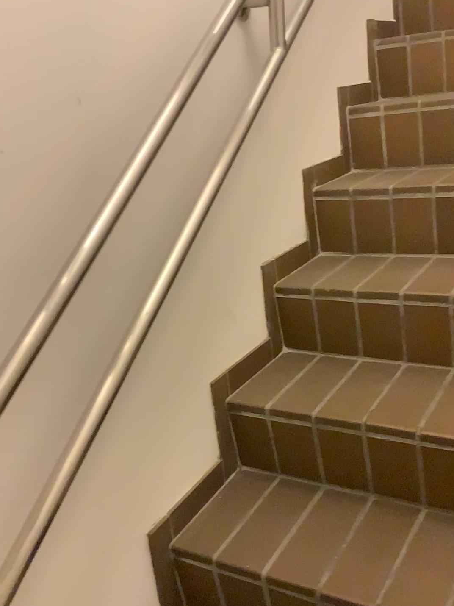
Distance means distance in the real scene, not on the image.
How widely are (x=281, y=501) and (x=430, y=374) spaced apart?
43cm

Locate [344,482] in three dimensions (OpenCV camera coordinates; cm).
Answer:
(25, 38, 143)

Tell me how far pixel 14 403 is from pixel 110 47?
589mm

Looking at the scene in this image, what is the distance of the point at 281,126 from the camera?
1.65 meters

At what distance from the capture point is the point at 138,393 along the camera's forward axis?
123cm

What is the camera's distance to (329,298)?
63.6 inches

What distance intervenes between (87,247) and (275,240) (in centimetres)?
69

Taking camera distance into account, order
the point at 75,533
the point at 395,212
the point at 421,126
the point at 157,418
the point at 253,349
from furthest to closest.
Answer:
the point at 421,126, the point at 395,212, the point at 253,349, the point at 157,418, the point at 75,533

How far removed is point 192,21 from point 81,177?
0.44 m

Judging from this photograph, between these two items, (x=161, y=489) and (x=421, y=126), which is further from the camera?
(x=421, y=126)

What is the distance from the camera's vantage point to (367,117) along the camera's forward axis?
6.41 ft

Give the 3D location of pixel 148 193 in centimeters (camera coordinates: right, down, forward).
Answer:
(-14, -20, 122)

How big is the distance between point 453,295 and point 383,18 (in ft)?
3.91

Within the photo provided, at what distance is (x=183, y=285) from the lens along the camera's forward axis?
1.32 m

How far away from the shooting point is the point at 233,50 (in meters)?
1.43

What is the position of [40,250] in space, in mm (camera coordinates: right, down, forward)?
(-279, -78, 1012)

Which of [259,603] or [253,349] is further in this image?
[253,349]

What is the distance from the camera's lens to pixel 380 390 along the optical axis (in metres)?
1.43

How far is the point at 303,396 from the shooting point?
146 centimetres

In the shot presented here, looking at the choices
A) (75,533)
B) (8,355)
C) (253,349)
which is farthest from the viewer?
(253,349)

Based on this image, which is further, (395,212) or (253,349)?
(395,212)

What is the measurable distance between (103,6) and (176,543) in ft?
3.21

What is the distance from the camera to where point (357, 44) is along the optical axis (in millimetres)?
2071
